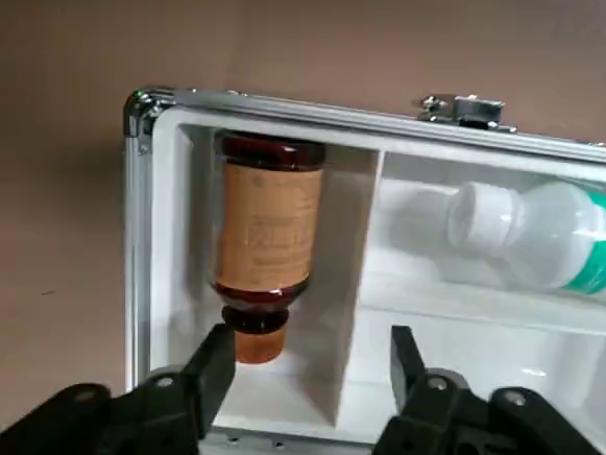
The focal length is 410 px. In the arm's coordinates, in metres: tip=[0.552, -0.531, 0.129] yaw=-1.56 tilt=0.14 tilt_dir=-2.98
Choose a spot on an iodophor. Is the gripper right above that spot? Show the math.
Iodophor: pixel (267, 229)
Going straight down, the gripper lands at: (318, 287)
Error right in the picture ≈ -0.018 m
Error up in the picture ≈ 0.043 m
Picture right, in the arm's axes = (cos(yaw), sin(yaw)) = (cos(-1.56), sin(-1.56)) = (0.011, -1.000)
Picture up, in the arm's axes = (-sin(yaw), cos(yaw)) = (1.000, 0.011)
Move = error right * picture right + error up * picture up = -0.018 * (0.011, -1.000) + 0.043 * (1.000, 0.011) = (0.043, 0.018) m
Target = tip + move = (0.552, -0.531) + (0.043, 0.018) = (0.595, -0.513) m
Distance to move = sqrt(0.043^2 + 0.018^2) = 0.047 m
Lined up (within 0.02 m)? 0.047 >= 0.02, so no
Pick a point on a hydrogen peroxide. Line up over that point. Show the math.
Hydrogen peroxide: pixel (570, 244)
Going straight down, the gripper lands at: (318, 287)
Error right in the picture ≈ 0.097 m
Error up in the picture ≈ 0.036 m
Picture right, in the arm's axes = (cos(yaw), sin(yaw)) = (cos(-1.56), sin(-1.56)) = (0.011, -1.000)
Picture up, in the arm's axes = (-sin(yaw), cos(yaw)) = (1.000, 0.011)
Move = error right * picture right + error up * picture up = 0.097 * (0.011, -1.000) + 0.036 * (1.000, 0.011) = (0.037, -0.097) m
Target = tip + move = (0.552, -0.531) + (0.037, -0.097) = (0.589, -0.628) m
Distance to move = sqrt(0.037^2 + (-0.097)^2) = 0.104 m
Lined up before the move (within 0.02 m)? 0.104 >= 0.02, so no
